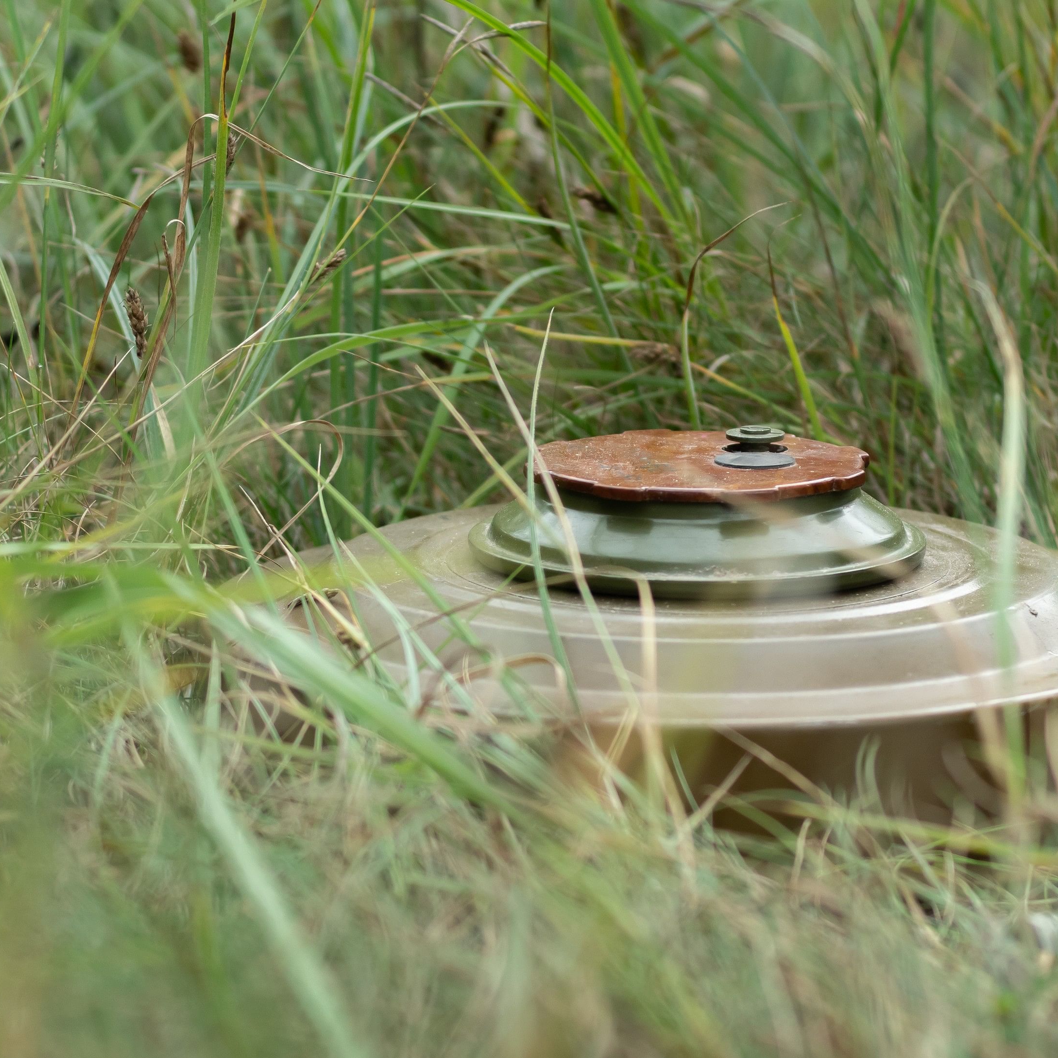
The distance from the camera to the circular metal mine body at <789, 635> comes out to 63.8cm.
The range from the camera to the rusted brown top plate at <695, 468> is 70.7cm.
The camera sees the point at <593, 647> at a depth of 63.5cm.
In camera coordinates, the point at <489, 279> has a depth of 93.5cm.
The distance between the lens and the point at <778, 712> is 60.9cm.
